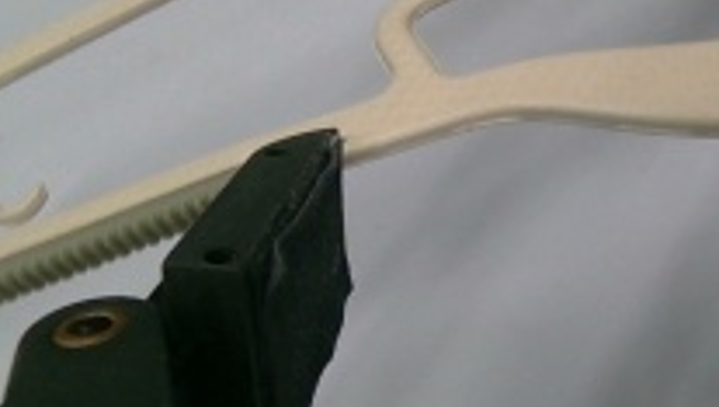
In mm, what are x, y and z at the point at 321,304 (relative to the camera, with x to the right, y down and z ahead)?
(-4, 13, 98)

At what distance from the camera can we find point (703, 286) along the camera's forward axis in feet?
0.52

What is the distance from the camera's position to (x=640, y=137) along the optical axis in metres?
0.19

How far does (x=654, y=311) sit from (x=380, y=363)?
6.5 cm

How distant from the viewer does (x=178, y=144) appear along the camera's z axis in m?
0.26

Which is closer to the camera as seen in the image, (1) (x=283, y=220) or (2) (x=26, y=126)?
(1) (x=283, y=220)

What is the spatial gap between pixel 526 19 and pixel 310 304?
160mm

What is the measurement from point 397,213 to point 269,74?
0.269 feet

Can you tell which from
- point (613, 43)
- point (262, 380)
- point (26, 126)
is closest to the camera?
point (262, 380)

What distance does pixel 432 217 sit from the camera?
0.653 feet

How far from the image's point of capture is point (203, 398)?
82 mm

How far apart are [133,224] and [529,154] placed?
0.11 m

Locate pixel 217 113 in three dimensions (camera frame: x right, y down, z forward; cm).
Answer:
(-4.5, -3.0, 25.8)

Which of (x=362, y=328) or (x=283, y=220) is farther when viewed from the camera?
(x=362, y=328)

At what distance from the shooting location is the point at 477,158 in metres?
0.20

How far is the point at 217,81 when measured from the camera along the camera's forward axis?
0.27 meters

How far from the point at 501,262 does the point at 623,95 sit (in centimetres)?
9.3

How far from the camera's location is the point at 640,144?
0.18 metres

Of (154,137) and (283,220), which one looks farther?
(154,137)

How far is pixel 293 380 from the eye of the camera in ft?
0.29

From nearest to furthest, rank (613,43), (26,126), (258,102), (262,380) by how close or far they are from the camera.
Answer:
(262,380) → (613,43) → (258,102) → (26,126)

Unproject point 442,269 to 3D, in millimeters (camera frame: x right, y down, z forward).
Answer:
(21, 17, 189)
